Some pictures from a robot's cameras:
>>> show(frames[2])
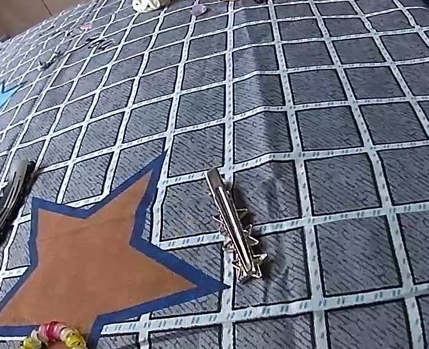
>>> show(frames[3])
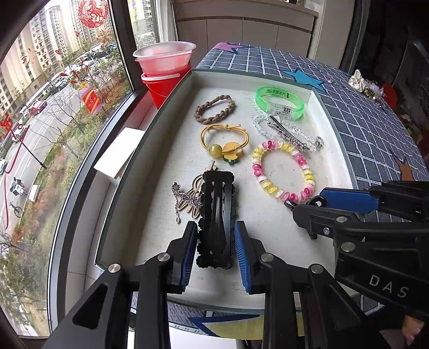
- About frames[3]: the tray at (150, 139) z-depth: 15 cm
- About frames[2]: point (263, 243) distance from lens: 17 cm
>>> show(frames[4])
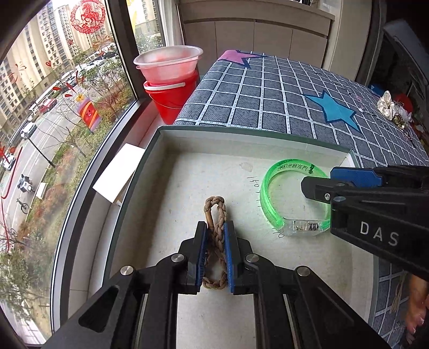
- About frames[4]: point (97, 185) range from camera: 61 cm
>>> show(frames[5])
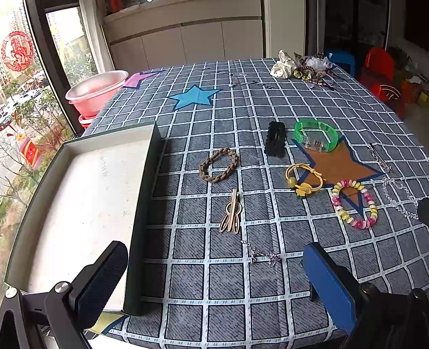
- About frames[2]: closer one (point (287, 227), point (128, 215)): Point (287, 227)
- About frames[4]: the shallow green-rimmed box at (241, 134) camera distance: 15 cm
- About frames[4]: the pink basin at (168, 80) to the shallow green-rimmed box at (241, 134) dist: 83 cm
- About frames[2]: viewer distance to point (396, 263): 14 cm
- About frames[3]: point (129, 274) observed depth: 7 cm
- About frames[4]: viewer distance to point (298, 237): 12 cm
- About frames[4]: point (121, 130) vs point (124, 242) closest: Point (124, 242)
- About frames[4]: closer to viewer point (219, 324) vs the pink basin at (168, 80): Point (219, 324)
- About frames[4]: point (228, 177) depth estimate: 16 cm
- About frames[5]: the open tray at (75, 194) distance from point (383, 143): 54 cm
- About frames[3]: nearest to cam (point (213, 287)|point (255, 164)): Point (213, 287)
